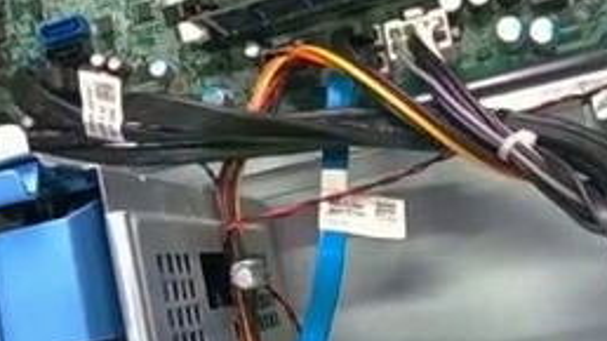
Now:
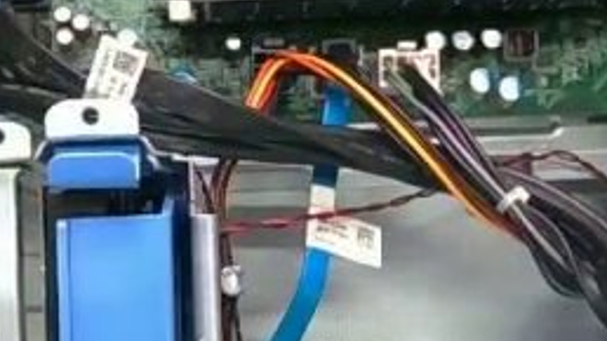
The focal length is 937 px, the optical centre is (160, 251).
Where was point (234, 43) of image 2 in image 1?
[251, 50]
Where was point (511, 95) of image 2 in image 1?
[544, 36]
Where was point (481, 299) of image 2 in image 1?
[572, 257]
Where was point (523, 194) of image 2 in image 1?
[527, 136]
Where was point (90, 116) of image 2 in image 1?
out of view
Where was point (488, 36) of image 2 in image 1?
out of view
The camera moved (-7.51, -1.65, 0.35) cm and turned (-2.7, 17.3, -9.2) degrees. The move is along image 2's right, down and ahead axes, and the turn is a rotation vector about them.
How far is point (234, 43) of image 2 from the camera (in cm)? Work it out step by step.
Match in image 1: (251, 50)
Lens distortion: small
Without the rotation = (251, 50) rotated by (2.7, -17.3, 9.2) degrees = (1, -5)
Parallax in x = 1 - 234 = -233 px
Pixels from centre = 1 - 160 = -159 px
Depth = (focal length × move right - pixels from centre × move ahead) / parallax = (937 × (-7.51) - (-159) × 0.35) / (-233) = (-7036.87 - (-55.65)) / (-233) = -6981.22 / (-233) = 30.0 cm
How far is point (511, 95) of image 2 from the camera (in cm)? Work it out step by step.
Match in image 1: (544, 36)
Lens distortion: small
Without the rotation = (544, 36) rotated by (2.7, -17.3, 9.2) degrees = (275, 46)
Parallax in x = 275 - 511 = -236 px
Pixels from centre = 275 - 160 = 115 px
Depth = (focal length × move right - pixels from centre × move ahead) / parallax = (937 × (-7.51) - 115 × 0.35) / (-236) = (-7036.87 - 40.25) / (-236) = -7077.12 / (-236) = 30.0 cm
